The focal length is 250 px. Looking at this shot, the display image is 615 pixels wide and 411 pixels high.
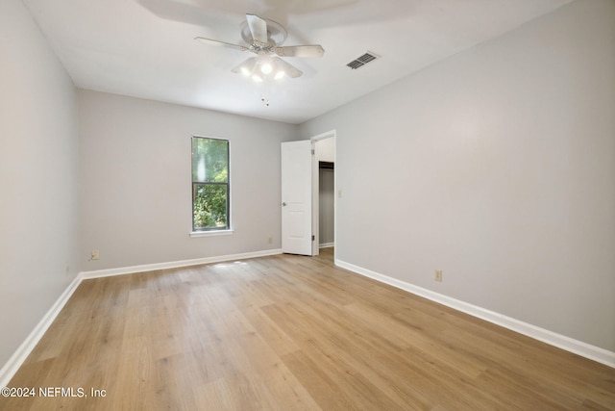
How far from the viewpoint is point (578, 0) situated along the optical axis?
6.18ft

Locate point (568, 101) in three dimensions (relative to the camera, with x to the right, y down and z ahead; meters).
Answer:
(2.01, -0.80, 1.94)

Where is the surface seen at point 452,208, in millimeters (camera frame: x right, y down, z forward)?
(1554, 31, 2707)

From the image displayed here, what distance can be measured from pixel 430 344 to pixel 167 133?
4.50m

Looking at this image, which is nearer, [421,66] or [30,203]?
[30,203]

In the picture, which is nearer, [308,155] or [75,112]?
[75,112]

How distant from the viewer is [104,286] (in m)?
3.33

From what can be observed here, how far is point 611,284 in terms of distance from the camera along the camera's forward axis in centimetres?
177

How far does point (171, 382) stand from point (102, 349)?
0.80m

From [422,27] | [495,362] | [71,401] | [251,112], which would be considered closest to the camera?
[71,401]

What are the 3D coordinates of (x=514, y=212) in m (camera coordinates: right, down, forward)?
(1.83, 0.06, 2.23)

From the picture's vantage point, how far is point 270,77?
3.09 m

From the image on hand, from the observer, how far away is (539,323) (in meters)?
2.09

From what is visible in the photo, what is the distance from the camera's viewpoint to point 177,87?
3.46 metres

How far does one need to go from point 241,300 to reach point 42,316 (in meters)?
1.72

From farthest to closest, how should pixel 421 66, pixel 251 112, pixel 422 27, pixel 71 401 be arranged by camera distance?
pixel 251 112
pixel 421 66
pixel 422 27
pixel 71 401

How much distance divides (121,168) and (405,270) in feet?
14.2

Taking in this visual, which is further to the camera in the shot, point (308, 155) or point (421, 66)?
point (308, 155)

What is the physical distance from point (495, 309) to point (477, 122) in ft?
5.89

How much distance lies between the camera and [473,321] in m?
2.41

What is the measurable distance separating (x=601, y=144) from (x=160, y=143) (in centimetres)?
505

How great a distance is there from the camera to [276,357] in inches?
73.0

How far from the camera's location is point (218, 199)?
4656 mm
